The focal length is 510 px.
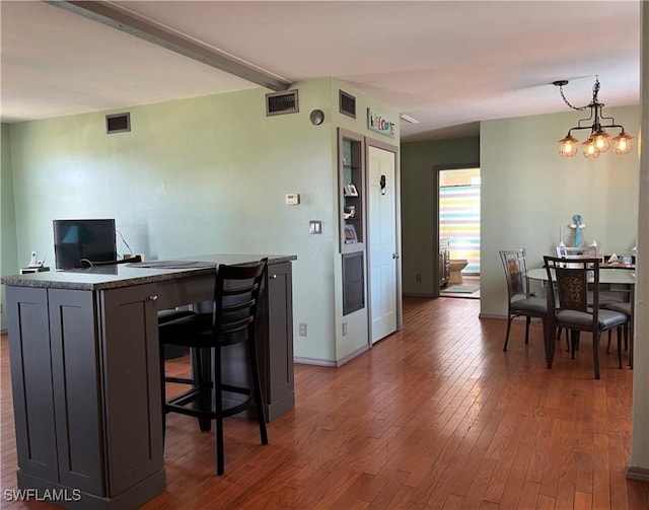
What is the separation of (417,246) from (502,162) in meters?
2.37

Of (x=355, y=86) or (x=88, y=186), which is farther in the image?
(x=88, y=186)

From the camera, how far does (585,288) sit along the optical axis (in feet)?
13.2

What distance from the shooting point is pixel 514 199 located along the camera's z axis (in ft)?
20.4

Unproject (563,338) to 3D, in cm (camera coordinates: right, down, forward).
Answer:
(254, 88, 538)

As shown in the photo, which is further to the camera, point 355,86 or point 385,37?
point 355,86

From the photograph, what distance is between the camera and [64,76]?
4113 mm

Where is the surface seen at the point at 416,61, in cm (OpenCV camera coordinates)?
(70, -148, 387)

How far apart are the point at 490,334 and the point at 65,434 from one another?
450 centimetres

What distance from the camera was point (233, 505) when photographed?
2.32m

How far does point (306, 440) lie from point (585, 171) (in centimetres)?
473

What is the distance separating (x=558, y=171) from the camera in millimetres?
5988

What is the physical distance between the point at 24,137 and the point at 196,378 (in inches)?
174

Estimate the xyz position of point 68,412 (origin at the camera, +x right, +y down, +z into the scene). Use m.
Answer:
(-1.14, 0.70, 2.25)

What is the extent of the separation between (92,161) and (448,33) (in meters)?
4.07

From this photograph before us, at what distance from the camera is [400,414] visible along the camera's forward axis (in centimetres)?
336

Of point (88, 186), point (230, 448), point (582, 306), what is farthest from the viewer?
point (88, 186)

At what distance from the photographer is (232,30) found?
3.19 meters

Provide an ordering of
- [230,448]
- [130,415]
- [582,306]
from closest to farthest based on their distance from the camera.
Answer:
[130,415], [230,448], [582,306]

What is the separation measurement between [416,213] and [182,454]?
20.2 feet

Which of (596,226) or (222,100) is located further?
(596,226)

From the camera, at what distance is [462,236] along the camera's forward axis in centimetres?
1070

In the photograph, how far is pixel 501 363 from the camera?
4488 millimetres
